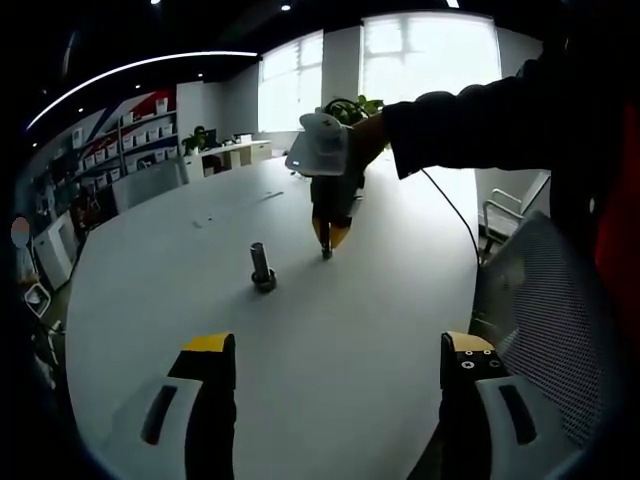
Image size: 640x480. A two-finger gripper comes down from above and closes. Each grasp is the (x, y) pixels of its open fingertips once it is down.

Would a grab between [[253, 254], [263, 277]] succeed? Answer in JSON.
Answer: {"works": true}

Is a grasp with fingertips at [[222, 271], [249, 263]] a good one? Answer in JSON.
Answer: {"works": false, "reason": "finger_hits_object"}

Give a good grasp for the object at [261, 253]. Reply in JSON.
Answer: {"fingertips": [[240, 269], [280, 259]]}

